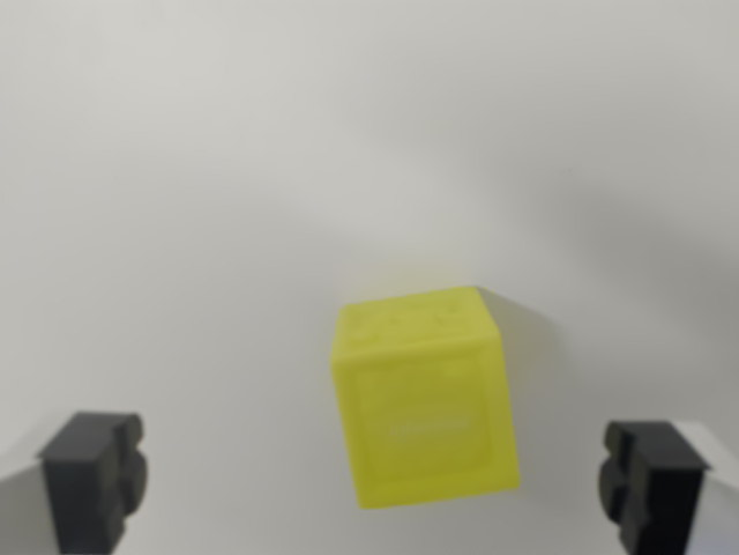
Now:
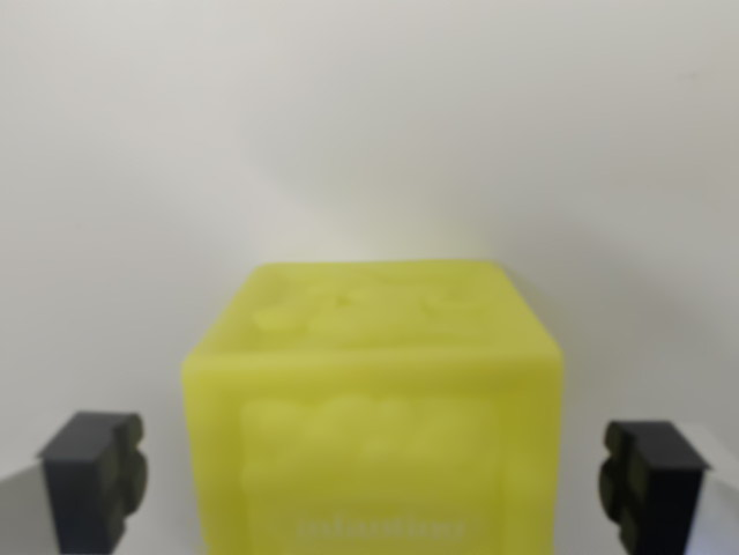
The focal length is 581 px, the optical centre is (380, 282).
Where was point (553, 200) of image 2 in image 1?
[505, 249]
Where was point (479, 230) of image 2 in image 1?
[467, 271]
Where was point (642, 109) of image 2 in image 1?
[545, 195]
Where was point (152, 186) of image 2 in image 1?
[285, 272]
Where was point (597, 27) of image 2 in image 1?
[512, 158]
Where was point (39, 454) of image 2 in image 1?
on the gripper
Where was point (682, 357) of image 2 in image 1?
[594, 326]
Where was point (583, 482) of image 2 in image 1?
[551, 407]
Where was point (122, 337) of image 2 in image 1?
[275, 357]
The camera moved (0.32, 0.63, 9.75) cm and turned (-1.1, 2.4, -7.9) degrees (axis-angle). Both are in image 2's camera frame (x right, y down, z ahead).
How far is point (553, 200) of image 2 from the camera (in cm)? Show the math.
Same point in image 1: (505, 249)
Lens distortion: small
Without the rotation = (505, 249) rotated by (1.1, -2.4, 7.9) degrees = (484, 254)
Disparity in x = 484 - 553 = -69 px
Pixels from centre = 484 - 380 = 104 px
Depth = (focal length × move right - pixels from centre × move ahead) / disparity = (581 × 0.32 - 104 × 9.75) / (-69) = (185.92 - 1014) / (-69) = -828.08 / (-69) = 12.0 cm
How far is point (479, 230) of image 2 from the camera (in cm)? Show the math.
Same point in image 1: (467, 271)
Lens distortion: small
Without the rotation = (467, 271) rotated by (1.1, -2.4, 7.9) degrees = (444, 270)
Disparity in y = 270 - 230 = 40 px
Pixels from centre = 270 - 282 = -12 px
Depth = (focal length × move down - pixels from centre × move ahead) / disparity = (581 × 0.63 - (-12) × 9.75) / 40 = (366.03 - (-117)) / 40 = 483.03 / 40 = 12.1 cm
